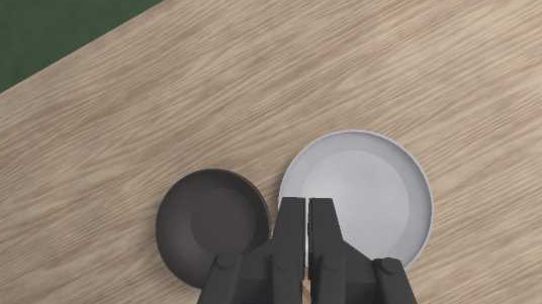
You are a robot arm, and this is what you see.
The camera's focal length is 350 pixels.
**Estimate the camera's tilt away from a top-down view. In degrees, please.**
12

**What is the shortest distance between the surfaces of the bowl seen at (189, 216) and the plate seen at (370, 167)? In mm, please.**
9

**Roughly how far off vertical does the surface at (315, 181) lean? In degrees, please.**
90

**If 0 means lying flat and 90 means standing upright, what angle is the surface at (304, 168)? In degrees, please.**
26

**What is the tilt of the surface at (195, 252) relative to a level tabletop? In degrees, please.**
35

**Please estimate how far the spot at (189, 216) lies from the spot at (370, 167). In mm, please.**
180

